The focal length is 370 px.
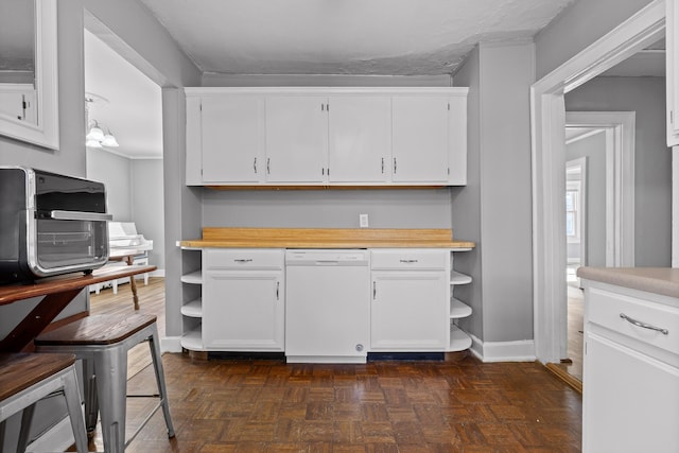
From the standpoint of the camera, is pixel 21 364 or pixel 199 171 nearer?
pixel 21 364

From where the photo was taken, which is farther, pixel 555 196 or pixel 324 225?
pixel 324 225

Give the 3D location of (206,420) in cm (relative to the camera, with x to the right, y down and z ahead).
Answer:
(-69, 100, 190)

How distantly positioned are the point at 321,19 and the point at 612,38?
1651 mm

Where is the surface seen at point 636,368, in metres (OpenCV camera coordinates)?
(0.88, 0.42, 1.09)

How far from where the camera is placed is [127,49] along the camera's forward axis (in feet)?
7.03

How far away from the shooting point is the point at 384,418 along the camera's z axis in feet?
6.30

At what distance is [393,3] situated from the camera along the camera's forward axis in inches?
88.5

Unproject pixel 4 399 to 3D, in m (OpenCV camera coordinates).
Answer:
(-0.78, 0.40, 0.85)

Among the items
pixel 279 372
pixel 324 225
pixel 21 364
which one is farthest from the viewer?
pixel 324 225

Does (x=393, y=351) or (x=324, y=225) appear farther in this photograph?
(x=324, y=225)

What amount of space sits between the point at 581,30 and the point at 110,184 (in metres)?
7.02

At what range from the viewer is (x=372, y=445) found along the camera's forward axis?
5.54 feet

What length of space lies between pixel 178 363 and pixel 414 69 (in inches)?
117

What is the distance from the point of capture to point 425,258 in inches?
103

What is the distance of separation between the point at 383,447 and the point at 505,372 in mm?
1228

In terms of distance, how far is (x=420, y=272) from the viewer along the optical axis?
263 cm

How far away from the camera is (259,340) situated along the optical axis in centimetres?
263

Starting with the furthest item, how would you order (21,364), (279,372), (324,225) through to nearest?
1. (324,225)
2. (279,372)
3. (21,364)

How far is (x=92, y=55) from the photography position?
9.64ft

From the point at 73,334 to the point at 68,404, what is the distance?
0.42 metres

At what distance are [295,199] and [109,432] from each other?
86.9 inches

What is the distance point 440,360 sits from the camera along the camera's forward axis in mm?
2693
